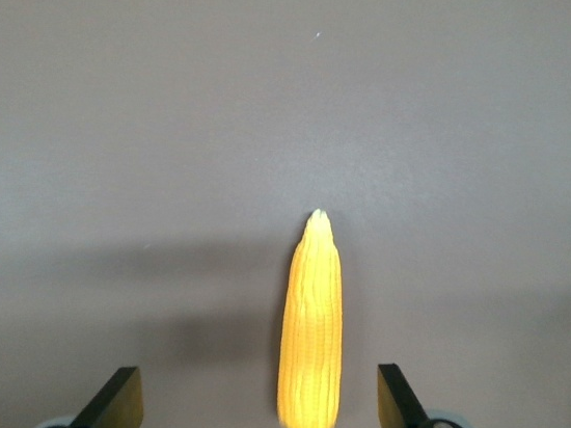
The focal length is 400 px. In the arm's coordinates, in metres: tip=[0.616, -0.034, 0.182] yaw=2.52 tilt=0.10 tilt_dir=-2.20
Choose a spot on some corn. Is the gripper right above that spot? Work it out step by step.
Corn: pixel (310, 336)
Spot straight below the gripper: (272, 290)
Error right in the image ≈ 0.030 m
Error up in the image ≈ -0.029 m
Image right, in the arm's axes = (cos(yaw), sin(yaw)) = (cos(2.52), sin(2.52)) = (-0.813, 0.582)
Image up, in the arm's axes = (-sin(yaw), cos(yaw)) = (-0.582, -0.813)
Move = error right * image right + error up * image up = 0.030 * (-0.813, 0.582) + (-0.029) * (-0.582, -0.813) = (-0.008, 0.041) m
Target = tip + move = (0.616, -0.034) + (-0.008, 0.041) = (0.608, 0.007) m
Length of the move = sqrt((-0.008)^2 + 0.041^2) = 0.042 m
Lined up (within 0.02 m)? 0.042 >= 0.02, so no
